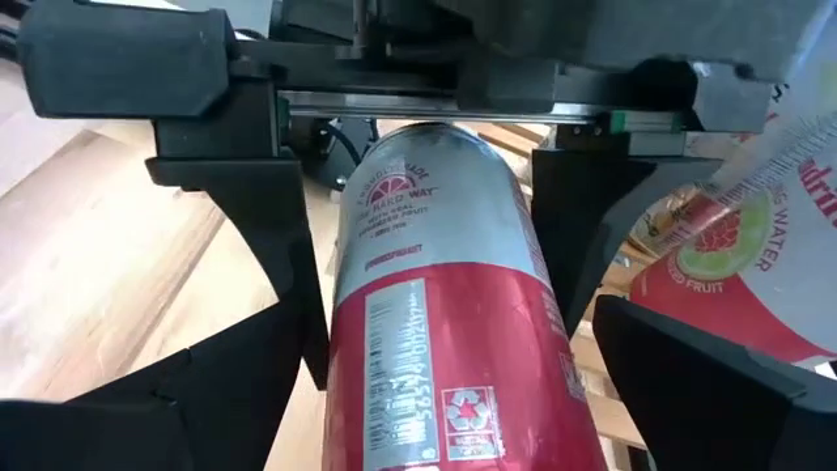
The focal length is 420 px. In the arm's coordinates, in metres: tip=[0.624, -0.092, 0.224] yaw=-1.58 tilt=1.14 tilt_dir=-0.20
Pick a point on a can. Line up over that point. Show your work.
Can: at (458, 390)
Where the gripper would land: (456, 309)
Error right in the image ≈ -0.009 m
Error up in the image ≈ -0.028 m
Image right, in the arm's axes = (cos(yaw), sin(yaw)) = (cos(-1.58), sin(-1.58)) = (-0.009, -1.000)
Image up, in the arm's axes = (-sin(yaw), cos(yaw)) = (1.000, -0.009)
Move = error right · image right + error up · image up = -0.009 · (-0.009, -1.000) + (-0.028) · (1.000, -0.009) = (-0.028, 0.009) m
New position = tip + move = (0.624, -0.092) + (-0.028, 0.009) = (0.596, -0.083) m
Length of the move = √((-0.028)² + 0.009²) = 0.029 m
Lined up before moving (within 0.02 m)? 0.029 ≥ 0.02, so no
